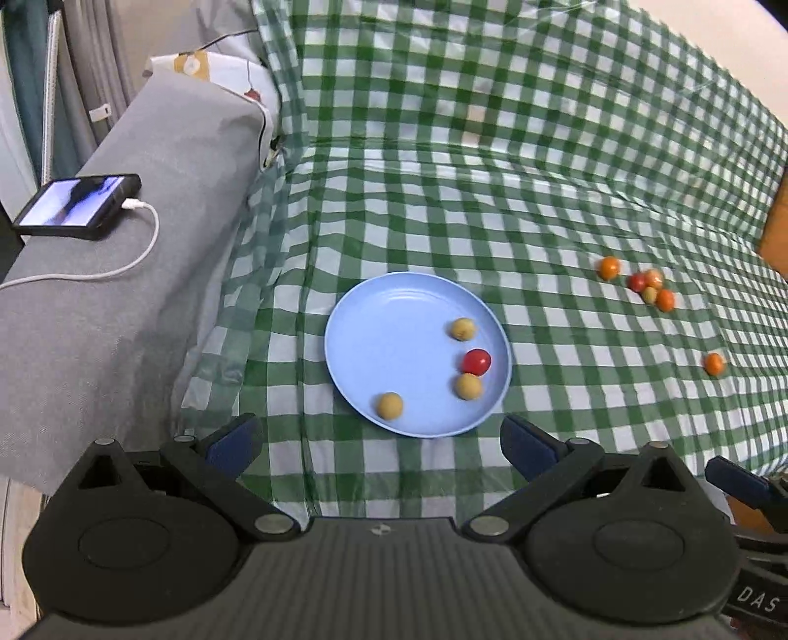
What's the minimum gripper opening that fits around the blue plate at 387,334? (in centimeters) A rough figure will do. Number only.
20
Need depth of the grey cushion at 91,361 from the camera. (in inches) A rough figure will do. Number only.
8
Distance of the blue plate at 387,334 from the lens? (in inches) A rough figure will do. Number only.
16
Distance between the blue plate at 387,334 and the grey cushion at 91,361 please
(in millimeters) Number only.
290
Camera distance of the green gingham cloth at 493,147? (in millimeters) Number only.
625
